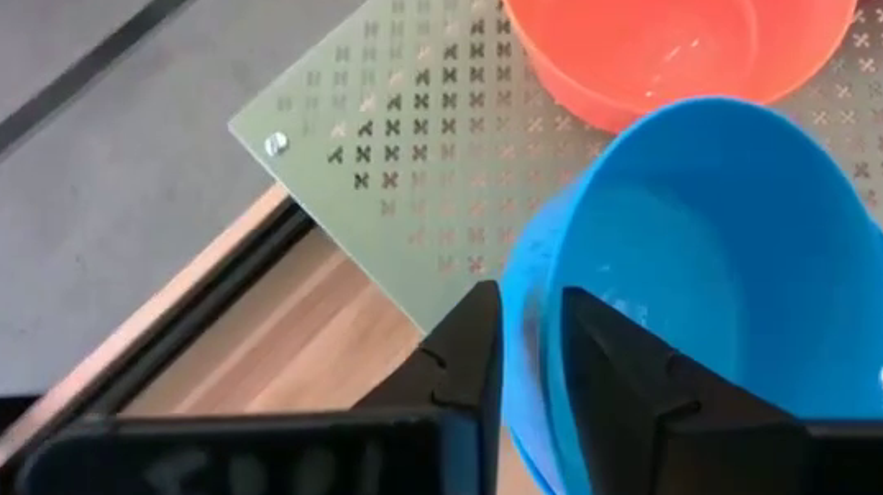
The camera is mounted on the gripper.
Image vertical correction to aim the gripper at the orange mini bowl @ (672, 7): up
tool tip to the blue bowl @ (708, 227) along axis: 0.05 meters
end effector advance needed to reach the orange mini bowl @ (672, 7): 0.15 meters
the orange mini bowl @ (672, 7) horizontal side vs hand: right
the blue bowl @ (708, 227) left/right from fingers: right: 0.05 meters
